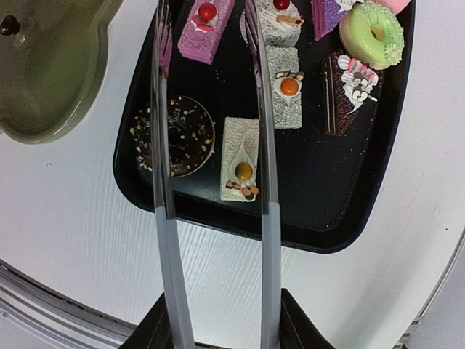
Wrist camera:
To find the cherry @ [207, 10] in the image after spotting the green doughnut, should I look left or right? -> left
If a zoomed-in crop is centered on the green doughnut and I want it on the cherry @ [207, 10] instead, which way do I slide the crop, right or left? -> left
